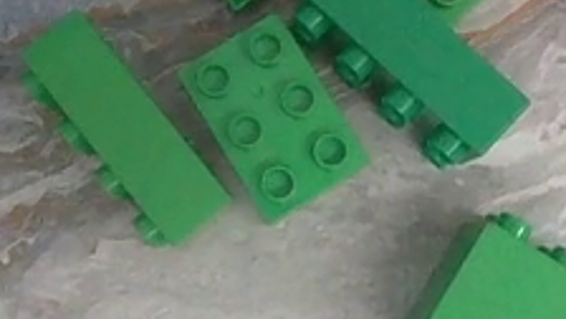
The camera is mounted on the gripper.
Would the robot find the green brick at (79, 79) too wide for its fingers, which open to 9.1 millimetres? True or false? True
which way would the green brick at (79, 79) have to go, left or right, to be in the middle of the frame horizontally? Right
